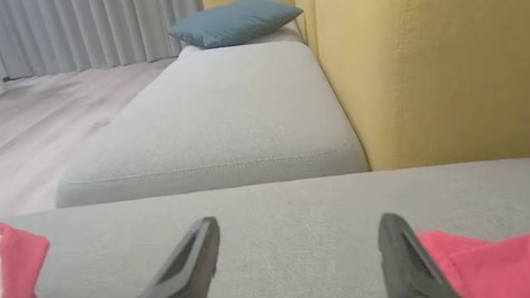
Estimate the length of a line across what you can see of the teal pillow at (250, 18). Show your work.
True span ≈ 52.0 cm
Opposite edges: (179, 40), (292, 6)
Span in pixels = √((292 − 179)² + (40 − 6)²) = 118 px
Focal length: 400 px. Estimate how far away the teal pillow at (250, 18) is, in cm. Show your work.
Depth = focal length × true span ÷ span in pixels = 400 × 52.0 ÷ 118 = 176.3 cm
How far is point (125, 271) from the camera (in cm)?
36.1
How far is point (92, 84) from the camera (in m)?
3.045
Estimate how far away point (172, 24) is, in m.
3.504
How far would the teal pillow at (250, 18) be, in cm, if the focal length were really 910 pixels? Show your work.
Depth = focal length × true span ÷ span in pixels = 910 × 52.0 ÷ 118 = 401.0 cm
